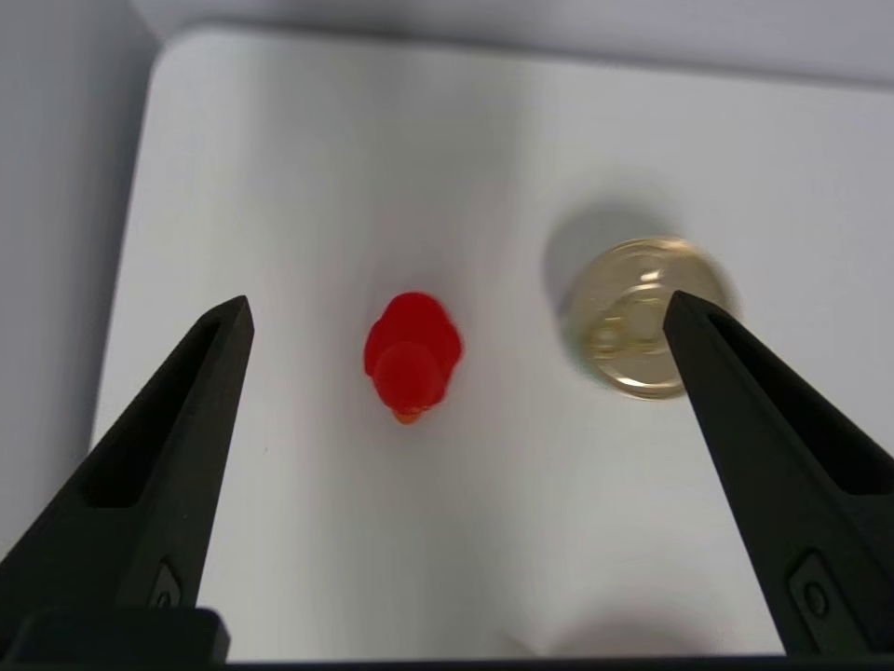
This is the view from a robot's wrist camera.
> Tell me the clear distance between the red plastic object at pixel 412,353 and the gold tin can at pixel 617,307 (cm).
4.6
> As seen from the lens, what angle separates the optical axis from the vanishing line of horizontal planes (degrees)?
83
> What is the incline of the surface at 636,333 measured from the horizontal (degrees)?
6
